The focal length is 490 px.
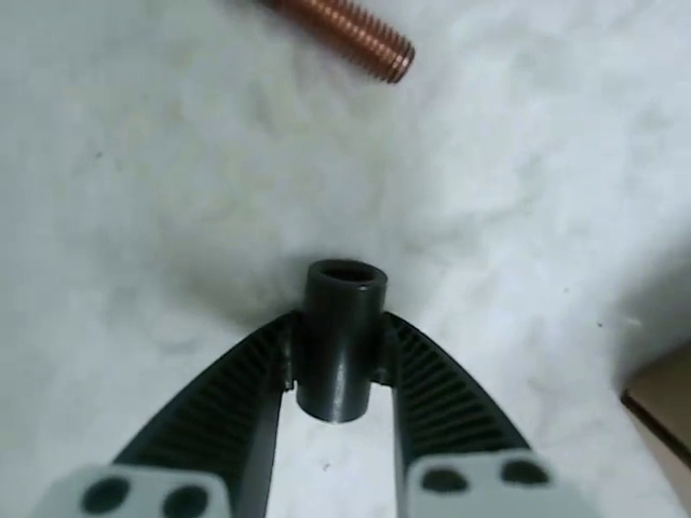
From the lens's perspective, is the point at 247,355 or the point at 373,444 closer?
the point at 247,355

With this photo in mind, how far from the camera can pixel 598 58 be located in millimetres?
112

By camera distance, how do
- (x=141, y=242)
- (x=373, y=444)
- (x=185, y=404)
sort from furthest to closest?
(x=373, y=444)
(x=141, y=242)
(x=185, y=404)

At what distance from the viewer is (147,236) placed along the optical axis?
11.7 centimetres

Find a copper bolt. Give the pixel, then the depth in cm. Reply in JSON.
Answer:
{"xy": [351, 32], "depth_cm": 9.8}

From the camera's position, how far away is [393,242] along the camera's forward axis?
0.12 metres

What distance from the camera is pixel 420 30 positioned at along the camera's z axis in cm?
10.8

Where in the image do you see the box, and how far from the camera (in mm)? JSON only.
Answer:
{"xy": [664, 405], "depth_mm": 128}

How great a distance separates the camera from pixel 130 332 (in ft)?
0.41

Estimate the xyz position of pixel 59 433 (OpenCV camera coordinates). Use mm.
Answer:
(-75, 48, 131)

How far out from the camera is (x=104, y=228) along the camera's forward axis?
11.6cm

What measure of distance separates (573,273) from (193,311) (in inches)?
3.84

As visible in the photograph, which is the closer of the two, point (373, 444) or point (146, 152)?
point (146, 152)

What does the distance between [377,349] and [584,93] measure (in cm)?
7.7

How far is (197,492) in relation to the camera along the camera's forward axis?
74 millimetres

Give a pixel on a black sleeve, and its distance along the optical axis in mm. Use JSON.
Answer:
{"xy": [343, 336], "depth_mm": 113}

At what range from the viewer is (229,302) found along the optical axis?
12.4cm

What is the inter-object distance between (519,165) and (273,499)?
11.6cm

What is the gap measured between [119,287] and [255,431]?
54 mm

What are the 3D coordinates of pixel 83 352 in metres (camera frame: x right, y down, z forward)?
(-0.065, 0.026, 0.125)
